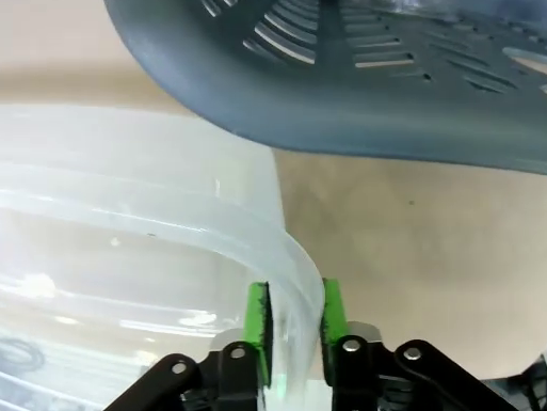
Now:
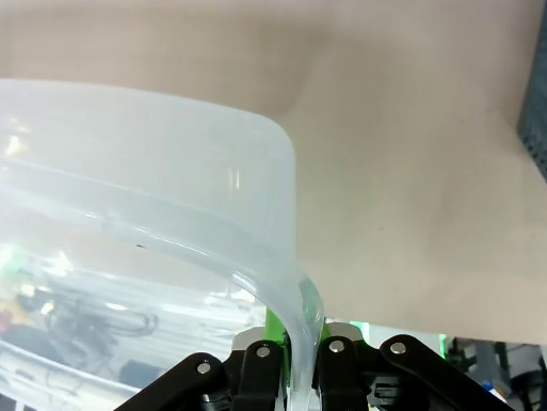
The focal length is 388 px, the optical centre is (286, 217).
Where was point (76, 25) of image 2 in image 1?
out of view
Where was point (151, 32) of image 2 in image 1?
out of view
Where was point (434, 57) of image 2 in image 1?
out of view
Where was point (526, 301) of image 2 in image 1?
[445, 323]
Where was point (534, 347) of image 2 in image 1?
hidden
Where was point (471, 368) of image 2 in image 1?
hidden
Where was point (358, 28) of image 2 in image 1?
out of view
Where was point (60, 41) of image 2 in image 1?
out of view
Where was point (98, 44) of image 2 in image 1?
out of view
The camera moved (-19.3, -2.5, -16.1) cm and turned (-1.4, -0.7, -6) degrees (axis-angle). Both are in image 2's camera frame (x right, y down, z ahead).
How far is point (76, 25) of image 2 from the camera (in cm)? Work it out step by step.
Same point in image 1: out of view, so can't triangulate
Depth ≈ 26.8 cm
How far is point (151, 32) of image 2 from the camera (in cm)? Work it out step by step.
Same point in image 1: out of view, so can't triangulate
Depth ≈ 27.2 cm
